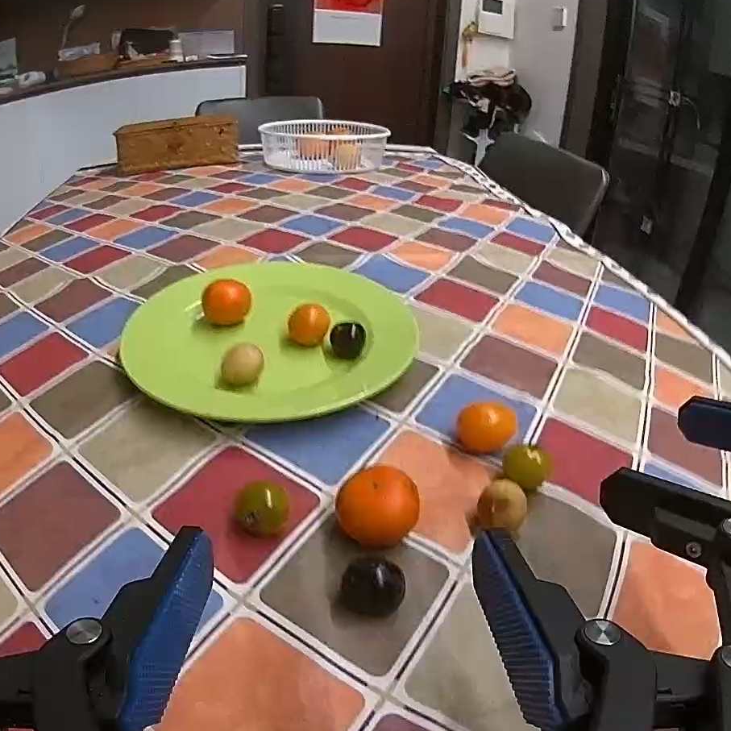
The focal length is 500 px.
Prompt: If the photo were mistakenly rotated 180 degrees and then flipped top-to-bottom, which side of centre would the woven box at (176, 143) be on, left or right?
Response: right

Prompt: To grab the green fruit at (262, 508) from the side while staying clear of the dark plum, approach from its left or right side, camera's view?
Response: left

